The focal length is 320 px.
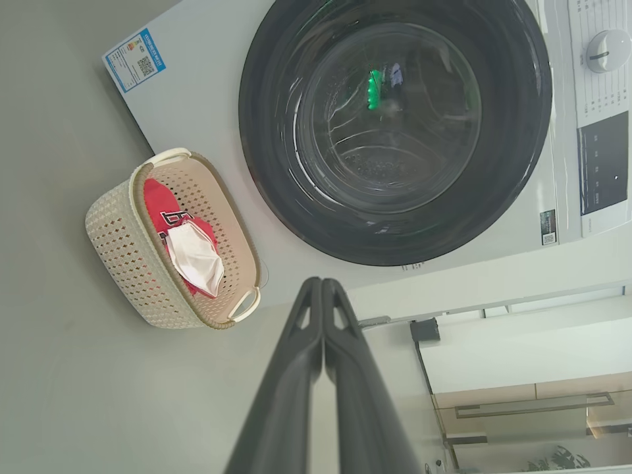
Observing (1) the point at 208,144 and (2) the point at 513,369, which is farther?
(2) the point at 513,369

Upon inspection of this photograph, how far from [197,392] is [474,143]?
25.68 inches

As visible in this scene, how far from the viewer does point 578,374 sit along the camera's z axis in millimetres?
2999

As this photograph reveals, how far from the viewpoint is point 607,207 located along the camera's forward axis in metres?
0.496

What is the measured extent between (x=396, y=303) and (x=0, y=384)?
1.221 meters

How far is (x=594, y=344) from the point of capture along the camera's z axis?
279.8 centimetres

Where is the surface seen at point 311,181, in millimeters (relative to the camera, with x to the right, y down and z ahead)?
(-7, -96, 568)

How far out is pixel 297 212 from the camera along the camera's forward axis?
0.563 meters

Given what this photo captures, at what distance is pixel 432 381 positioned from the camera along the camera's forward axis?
3460 millimetres

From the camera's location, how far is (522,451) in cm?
348.9

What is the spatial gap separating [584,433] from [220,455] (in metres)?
4.474

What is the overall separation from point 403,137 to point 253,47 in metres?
0.271

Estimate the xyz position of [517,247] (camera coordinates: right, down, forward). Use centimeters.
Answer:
(35.5, 1.9, 55.7)

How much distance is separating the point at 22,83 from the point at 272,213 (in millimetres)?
411

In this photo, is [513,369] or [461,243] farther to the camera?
[513,369]

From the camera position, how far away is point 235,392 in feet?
2.246

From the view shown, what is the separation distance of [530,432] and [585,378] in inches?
38.22

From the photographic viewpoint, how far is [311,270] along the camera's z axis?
2.148 ft

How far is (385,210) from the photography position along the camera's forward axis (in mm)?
584

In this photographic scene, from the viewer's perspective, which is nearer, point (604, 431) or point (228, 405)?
point (228, 405)

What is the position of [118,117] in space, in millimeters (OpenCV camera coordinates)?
(-362, -219, 596)

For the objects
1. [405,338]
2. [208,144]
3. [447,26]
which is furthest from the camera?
[405,338]

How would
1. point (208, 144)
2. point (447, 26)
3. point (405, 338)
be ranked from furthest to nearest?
point (405, 338) > point (208, 144) > point (447, 26)
